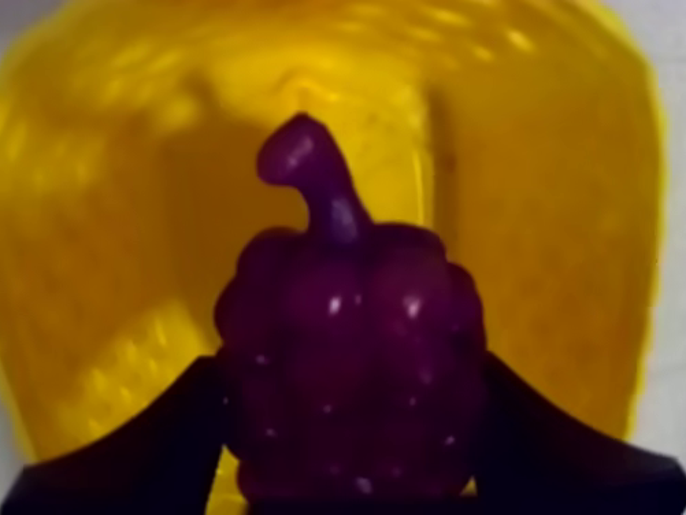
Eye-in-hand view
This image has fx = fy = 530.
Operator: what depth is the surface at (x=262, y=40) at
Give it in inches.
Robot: Looks like 7.7 inches.
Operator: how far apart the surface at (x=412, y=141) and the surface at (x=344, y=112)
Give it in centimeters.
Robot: Estimated: 3.2 centimeters.
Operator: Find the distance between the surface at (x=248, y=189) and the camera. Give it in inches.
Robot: 9.0 inches, roughly.
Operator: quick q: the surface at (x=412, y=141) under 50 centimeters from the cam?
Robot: Yes
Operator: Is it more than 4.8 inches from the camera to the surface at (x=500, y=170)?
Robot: Yes
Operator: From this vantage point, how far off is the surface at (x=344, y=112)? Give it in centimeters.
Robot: The camera is 21.9 centimeters from the surface at (x=344, y=112).
